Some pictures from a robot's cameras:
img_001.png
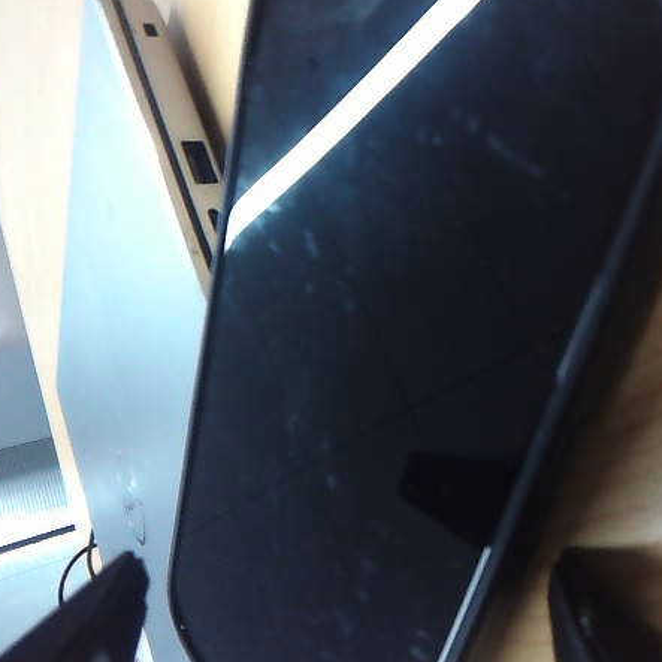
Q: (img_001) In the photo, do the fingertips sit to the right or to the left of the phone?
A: left
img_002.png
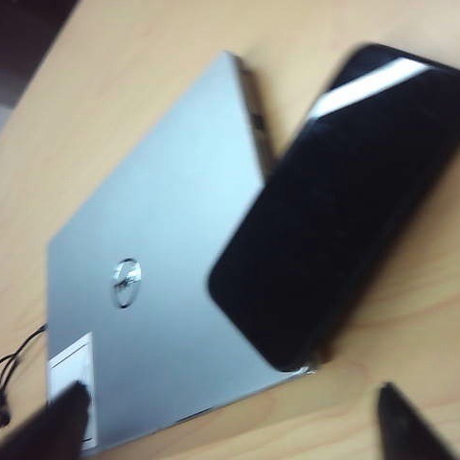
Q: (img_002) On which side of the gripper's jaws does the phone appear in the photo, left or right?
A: right
